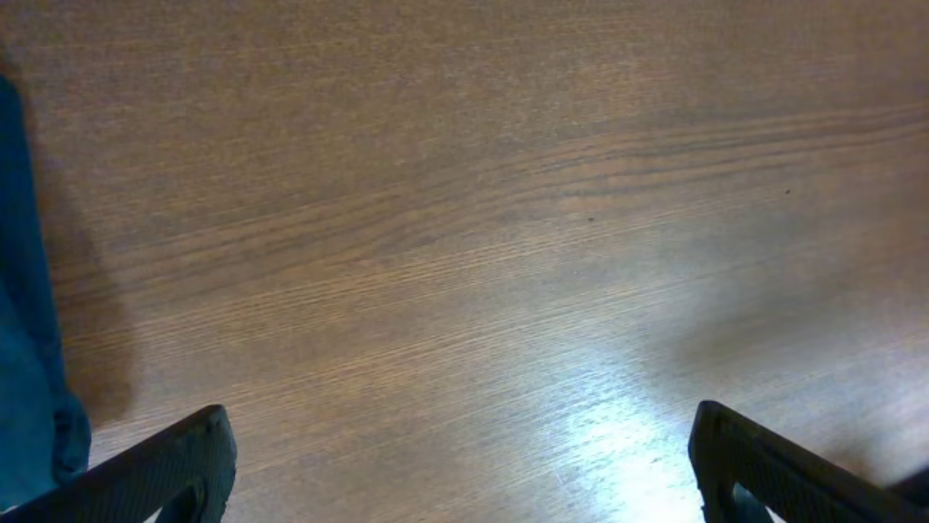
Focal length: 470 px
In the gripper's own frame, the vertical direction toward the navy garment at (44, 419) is down.
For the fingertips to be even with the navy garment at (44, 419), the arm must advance 8 cm.
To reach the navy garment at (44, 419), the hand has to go left.
